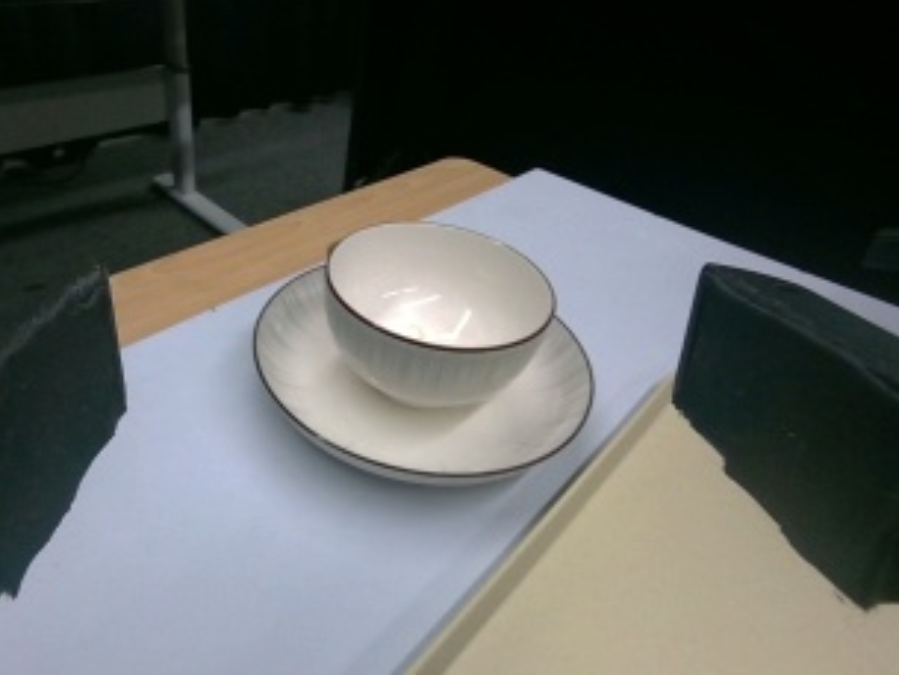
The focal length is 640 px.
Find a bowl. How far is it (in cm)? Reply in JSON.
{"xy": [440, 299], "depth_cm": 36.9}
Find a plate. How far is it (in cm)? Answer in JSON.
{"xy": [458, 446], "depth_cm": 32.3}
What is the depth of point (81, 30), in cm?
188.4
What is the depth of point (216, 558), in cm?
26.6
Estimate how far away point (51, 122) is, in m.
1.56
